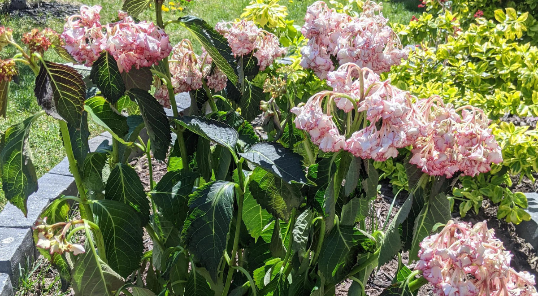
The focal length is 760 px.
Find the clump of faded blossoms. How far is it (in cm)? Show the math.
Position in the image: (397, 124)
Edge pixels: (294, 108), (499, 151)
Size in the image = sqrt((499 - 294)^2 + (151 - 108)^2) = 209 px
Actual size ≈ 28.0 cm
Depth = focal length * actual size / size in the image = 760 * 28.0 / 209 = 101.8 cm
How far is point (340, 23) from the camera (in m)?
1.194
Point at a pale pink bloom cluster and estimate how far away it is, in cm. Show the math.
Position in the image: (115, 40)
Edge pixels: (63, 31), (171, 49)
Size in the image = sqrt((171 - 63)^2 + (49 - 31)^2) = 109 px
Actual size ≈ 15.2 cm
Depth = focal length * actual size / size in the image = 760 * 15.2 / 109 = 106.0 cm
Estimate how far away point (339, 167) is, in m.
1.105
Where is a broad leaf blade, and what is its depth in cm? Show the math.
Position in the image: (210, 223)
Edge pixels: (212, 277), (214, 182)
Size in the image = sqrt((214 - 212)^2 + (277 - 182)^2) = 95 px
Actual size ≈ 13.8 cm
Depth = focal length * actual size / size in the image = 760 * 13.8 / 95 = 110.4 cm
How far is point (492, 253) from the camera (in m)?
0.978
